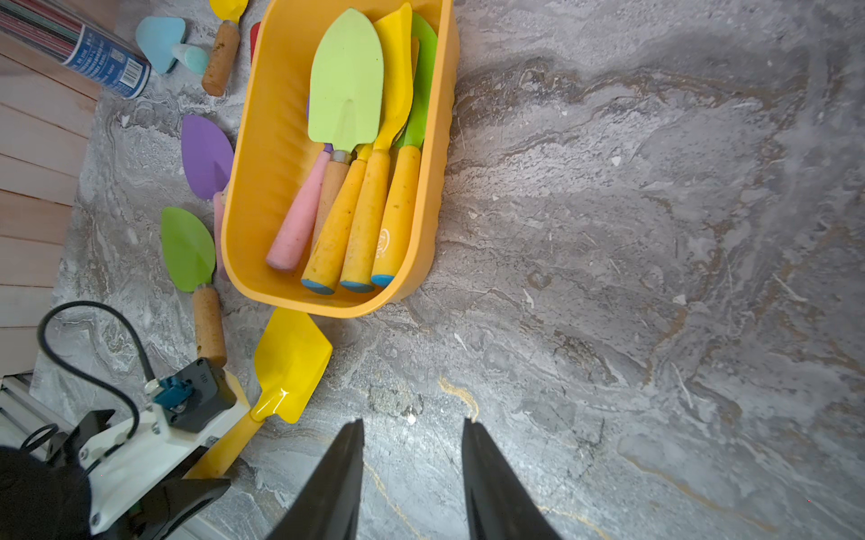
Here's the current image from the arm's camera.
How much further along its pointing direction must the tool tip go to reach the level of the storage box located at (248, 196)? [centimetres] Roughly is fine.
It's 17 centimetres.
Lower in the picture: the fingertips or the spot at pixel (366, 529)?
In the picture, the spot at pixel (366, 529) appears lower than the fingertips.
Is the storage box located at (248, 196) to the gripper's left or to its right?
Should be left.
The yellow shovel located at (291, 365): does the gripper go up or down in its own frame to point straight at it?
Move the gripper down.
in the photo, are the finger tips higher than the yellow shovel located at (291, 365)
No.
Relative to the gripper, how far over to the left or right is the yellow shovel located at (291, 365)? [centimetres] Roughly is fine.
Roughly 10 centimetres left.
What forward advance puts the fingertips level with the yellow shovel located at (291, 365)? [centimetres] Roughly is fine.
Still 12 centimetres.
